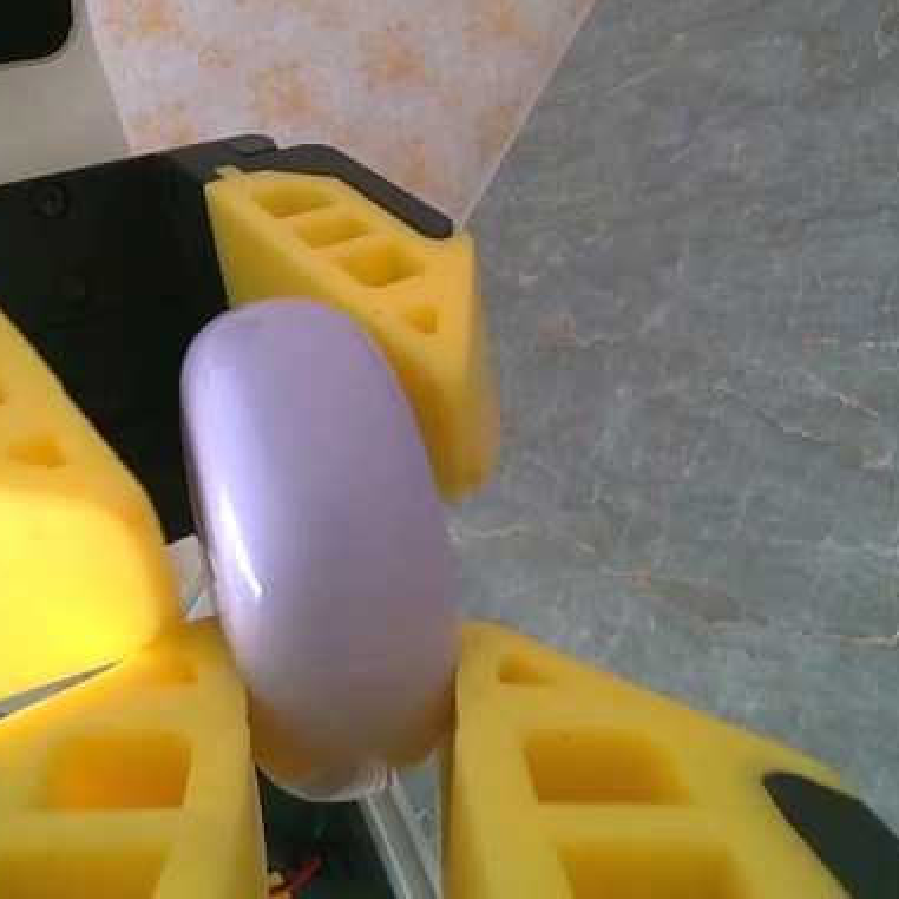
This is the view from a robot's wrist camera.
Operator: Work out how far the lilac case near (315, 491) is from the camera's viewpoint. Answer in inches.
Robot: Estimated at 2.9 inches.
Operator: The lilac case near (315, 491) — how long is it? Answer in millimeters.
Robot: Approximately 43 millimeters.
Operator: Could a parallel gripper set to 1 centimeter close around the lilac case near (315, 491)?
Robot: No
